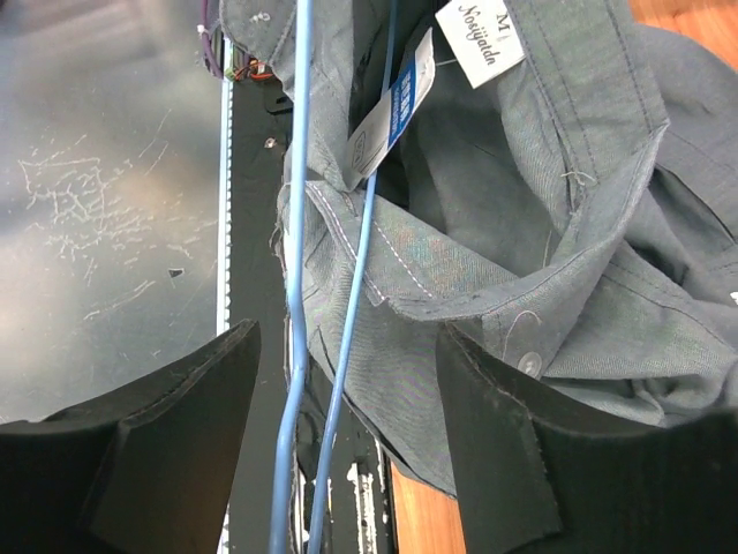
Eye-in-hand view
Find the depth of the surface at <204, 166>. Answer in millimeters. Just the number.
417
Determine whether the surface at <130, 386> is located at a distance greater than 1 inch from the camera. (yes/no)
Yes
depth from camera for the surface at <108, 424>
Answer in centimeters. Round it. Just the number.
7
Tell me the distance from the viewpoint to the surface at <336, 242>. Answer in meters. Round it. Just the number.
0.18
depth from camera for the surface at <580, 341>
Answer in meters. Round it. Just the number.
0.18
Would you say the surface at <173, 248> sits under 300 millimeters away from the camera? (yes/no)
No
